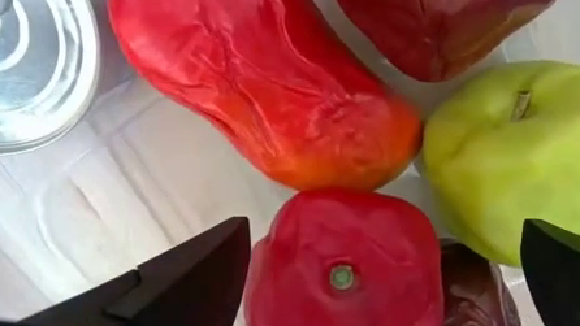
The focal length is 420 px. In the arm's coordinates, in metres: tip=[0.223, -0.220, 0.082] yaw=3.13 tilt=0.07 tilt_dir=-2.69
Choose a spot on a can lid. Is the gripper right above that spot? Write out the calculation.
Can lid: pixel (1, 34)
Spot straight below the gripper: (371, 185)
Error right in the picture ≈ -0.119 m
Error up in the picture ≈ 0.049 m
Picture right, in the arm's axes = (cos(yaw), sin(yaw)) = (cos(3.13), sin(3.13)) = (-1.000, 0.012)
Picture up, in the arm's axes = (-sin(yaw), cos(yaw)) = (-0.012, -1.000)
Move = error right × picture right + error up × picture up = -0.119 × (-1.000, 0.012) + 0.049 × (-0.012, -1.000) = (0.118, -0.050) m
Target = tip + move = (0.223, -0.220) + (0.118, -0.050) = (0.341, -0.270) m
Distance to move = √(0.118² + (-0.050)²) = 0.128 m
Lined up (within 0.02 m)? 0.128 ≥ 0.02, so no
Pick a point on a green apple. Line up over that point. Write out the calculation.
Green apple: pixel (526, 161)
Spot straight below the gripper: (371, 185)
Error right in the picture ≈ 0.046 m
Error up in the picture ≈ 0.012 m
Picture right, in the arm's axes = (cos(yaw), sin(yaw)) = (cos(3.13), sin(3.13)) = (-1.000, 0.012)
Picture up, in the arm's axes = (-sin(yaw), cos(yaw)) = (-0.012, -1.000)
Move = error right × picture right + error up × picture up = 0.046 × (-1.000, 0.012) + 0.012 × (-0.012, -1.000) = (-0.046, -0.011) m
Target = tip + move = (0.223, -0.220) + (-0.046, -0.011) = (0.177, -0.231) m
Distance to move = √((-0.046)² + (-0.011)²) = 0.047 m
Lined up to begin with (within 0.02 m)? 0.047 ≥ 0.02, so no
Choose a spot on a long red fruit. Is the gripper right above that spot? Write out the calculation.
Long red fruit: pixel (255, 65)
Spot straight below the gripper: (371, 185)
Error right in the picture ≈ -0.035 m
Error up in the picture ≈ 0.039 m
Picture right, in the arm's axes = (cos(yaw), sin(yaw)) = (cos(3.13), sin(3.13)) = (-1.000, 0.012)
Picture up, in the arm's axes = (-sin(yaw), cos(yaw)) = (-0.012, -1.000)
Move = error right × picture right + error up × picture up = -0.035 × (-1.000, 0.012) + 0.039 × (-0.012, -1.000) = (0.035, -0.039) m
Target = tip + move = (0.223, -0.220) + (0.035, -0.039) = (0.258, -0.259) m
Distance to move = √(0.035² + (-0.039)²) = 0.052 m
Lined up (within 0.02 m)? 0.052 ≥ 0.02, so no
